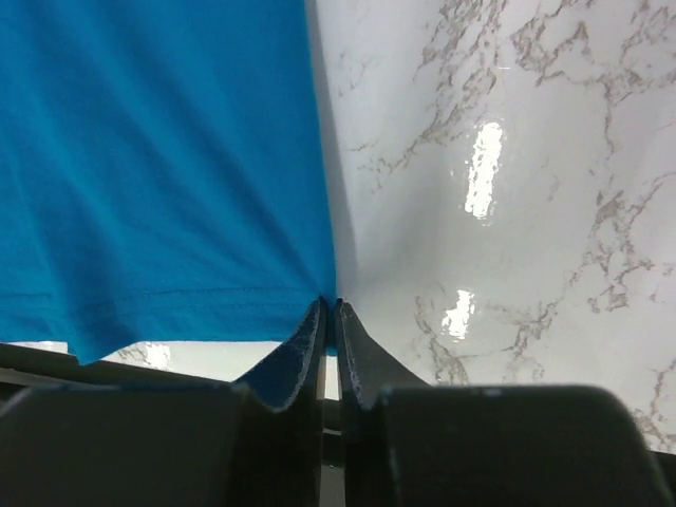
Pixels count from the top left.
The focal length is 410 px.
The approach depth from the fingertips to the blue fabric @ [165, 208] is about 0.034m.
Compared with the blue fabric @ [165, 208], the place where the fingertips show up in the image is lower.
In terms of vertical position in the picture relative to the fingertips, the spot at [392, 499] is further down.
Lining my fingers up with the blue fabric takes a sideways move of 0.062m to the left.
